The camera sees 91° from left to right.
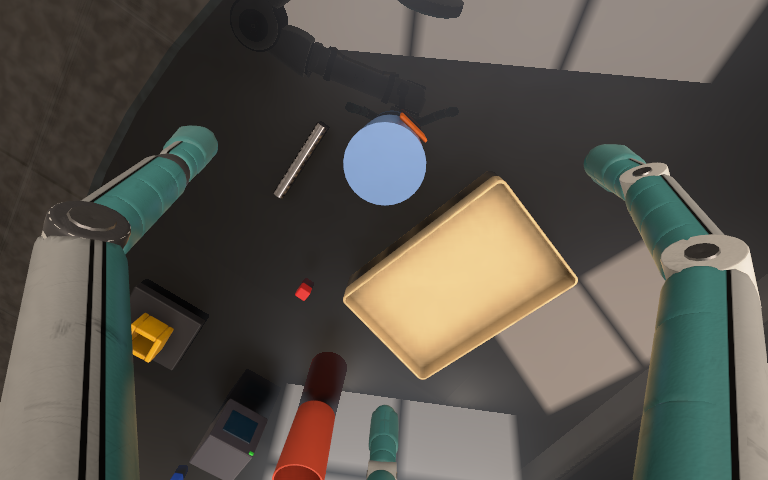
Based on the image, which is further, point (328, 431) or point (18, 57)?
point (18, 57)

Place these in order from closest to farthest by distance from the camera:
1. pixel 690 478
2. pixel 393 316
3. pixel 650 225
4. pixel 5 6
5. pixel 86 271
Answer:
pixel 690 478 < pixel 86 271 < pixel 650 225 < pixel 393 316 < pixel 5 6

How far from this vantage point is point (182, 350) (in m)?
0.487

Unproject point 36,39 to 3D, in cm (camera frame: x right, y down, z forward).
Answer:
(-97.8, -56.4, 106.9)

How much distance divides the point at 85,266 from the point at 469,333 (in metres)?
0.445

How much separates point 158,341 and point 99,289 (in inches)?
17.90

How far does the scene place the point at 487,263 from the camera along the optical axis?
0.434 m

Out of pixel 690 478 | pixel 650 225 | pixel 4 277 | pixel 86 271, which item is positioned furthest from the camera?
pixel 4 277

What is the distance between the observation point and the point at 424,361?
48.7 centimetres

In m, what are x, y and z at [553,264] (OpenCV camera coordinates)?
(0.192, 0.028, 0.431)

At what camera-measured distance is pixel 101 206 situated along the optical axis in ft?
0.276

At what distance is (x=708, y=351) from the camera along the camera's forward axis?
0.191ft

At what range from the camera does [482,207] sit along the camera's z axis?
411 millimetres

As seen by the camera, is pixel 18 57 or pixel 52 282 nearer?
pixel 52 282

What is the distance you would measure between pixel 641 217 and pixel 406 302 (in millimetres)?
367

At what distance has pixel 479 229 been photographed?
420mm

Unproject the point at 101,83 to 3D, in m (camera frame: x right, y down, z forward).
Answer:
(-0.821, -0.455, 1.103)

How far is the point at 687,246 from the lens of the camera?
0.265 ft

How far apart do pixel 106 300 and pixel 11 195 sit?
1.666 m

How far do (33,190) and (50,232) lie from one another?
158.6 cm

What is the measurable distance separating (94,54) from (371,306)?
118.0cm

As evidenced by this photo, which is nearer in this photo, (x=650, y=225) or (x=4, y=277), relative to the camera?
(x=650, y=225)

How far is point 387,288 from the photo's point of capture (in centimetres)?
45.2
